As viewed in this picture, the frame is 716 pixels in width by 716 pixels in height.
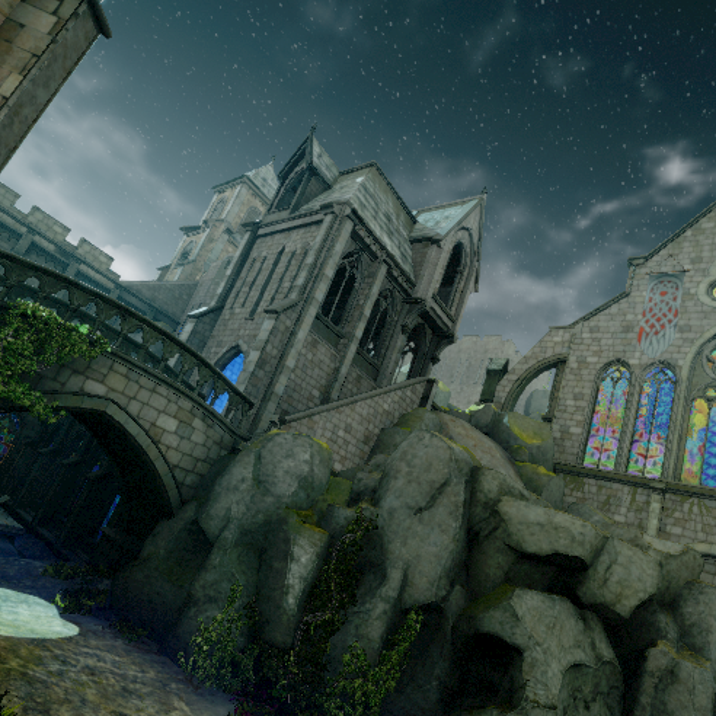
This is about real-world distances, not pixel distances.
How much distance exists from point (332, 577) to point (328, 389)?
1109 centimetres

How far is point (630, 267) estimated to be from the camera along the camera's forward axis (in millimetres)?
30443

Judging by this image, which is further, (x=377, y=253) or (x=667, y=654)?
(x=377, y=253)

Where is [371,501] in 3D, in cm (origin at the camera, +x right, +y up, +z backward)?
(43, -454, -1436)

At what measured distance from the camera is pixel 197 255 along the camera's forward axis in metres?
42.6

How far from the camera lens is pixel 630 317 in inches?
1121

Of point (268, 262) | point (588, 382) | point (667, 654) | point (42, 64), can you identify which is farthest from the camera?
point (588, 382)

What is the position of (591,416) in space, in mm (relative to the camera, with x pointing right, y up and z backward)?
(13553, -3482, -26892)

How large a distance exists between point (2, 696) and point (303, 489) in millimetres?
8073

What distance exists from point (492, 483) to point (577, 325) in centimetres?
2042

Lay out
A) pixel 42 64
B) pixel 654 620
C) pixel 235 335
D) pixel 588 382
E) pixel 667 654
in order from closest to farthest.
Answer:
pixel 42 64
pixel 667 654
pixel 654 620
pixel 235 335
pixel 588 382

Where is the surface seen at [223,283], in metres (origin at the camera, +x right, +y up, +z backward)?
(-7.44, 4.07, -26.08)

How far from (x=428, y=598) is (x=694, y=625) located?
6.98m

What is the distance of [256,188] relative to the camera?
154 ft

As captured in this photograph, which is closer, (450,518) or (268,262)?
(450,518)

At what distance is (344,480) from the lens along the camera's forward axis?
48.9 feet

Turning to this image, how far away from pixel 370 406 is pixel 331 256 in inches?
281

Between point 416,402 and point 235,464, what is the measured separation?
489 inches

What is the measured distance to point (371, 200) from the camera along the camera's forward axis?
2634 centimetres

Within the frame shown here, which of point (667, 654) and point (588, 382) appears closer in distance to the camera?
point (667, 654)

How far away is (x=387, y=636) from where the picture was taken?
38.2 feet

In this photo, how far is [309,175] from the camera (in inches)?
1066

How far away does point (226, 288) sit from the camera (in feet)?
84.9
